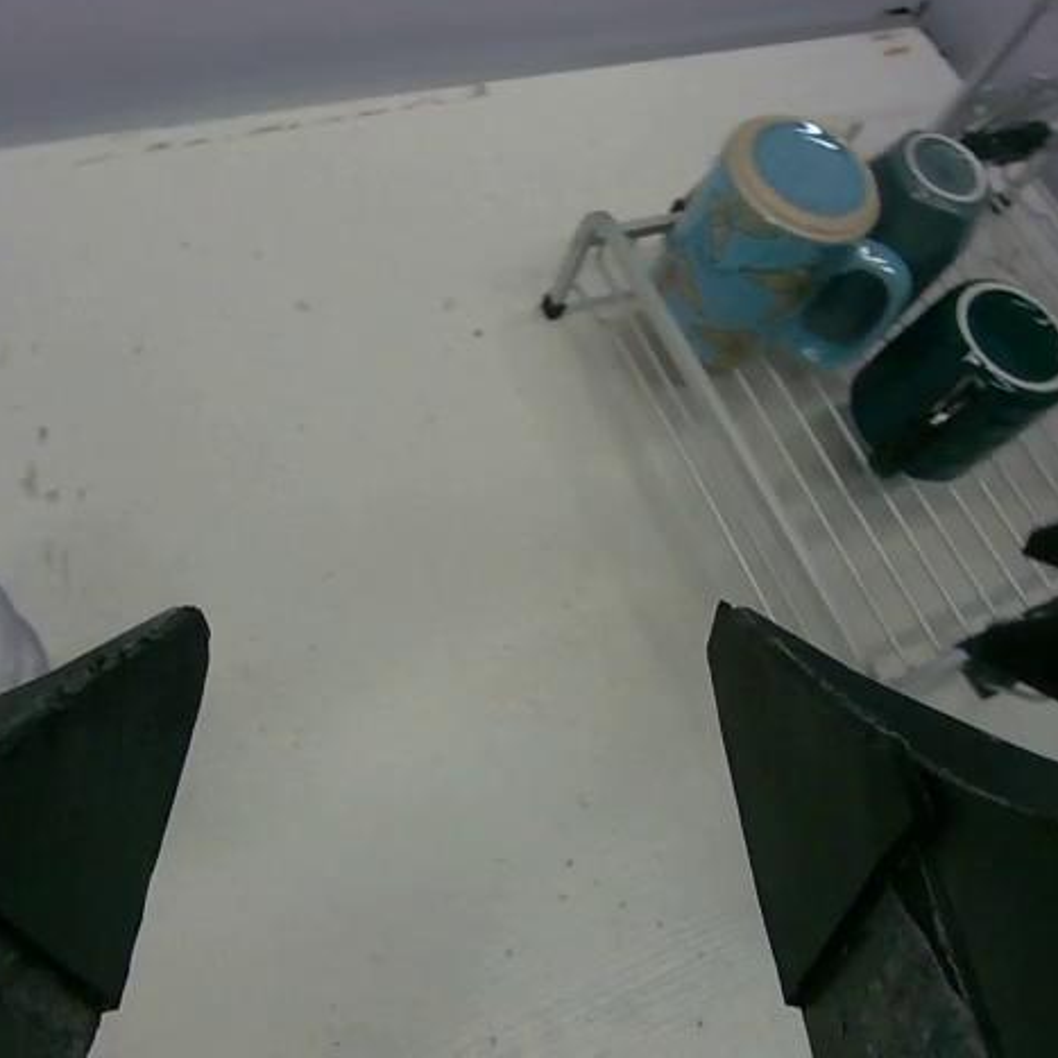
### Reading this photo right to left, which comes first, the dark teal mug at (979, 365) or the light blue mug at (769, 263)?
the dark teal mug

### If a robot asked for the item further right, in the camera's view, chose wrongly, which did it take, the dark teal mug at (979, 365) or the light blue mug at (769, 263)?
the light blue mug

### Poking the dish rack at (884, 572) so it moves away from the image's vertical centre line: right or left side?
left

